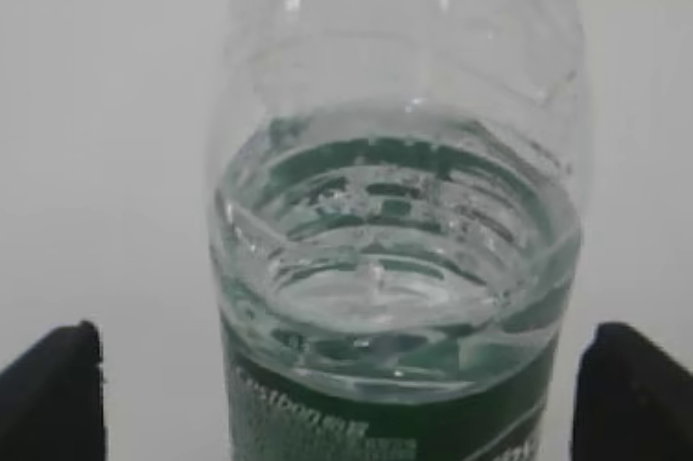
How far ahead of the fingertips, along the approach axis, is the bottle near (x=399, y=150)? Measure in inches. 7.3in
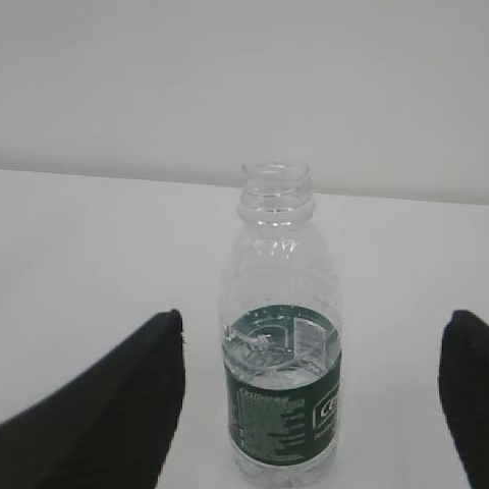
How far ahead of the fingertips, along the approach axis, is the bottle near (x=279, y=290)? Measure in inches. 3.7in
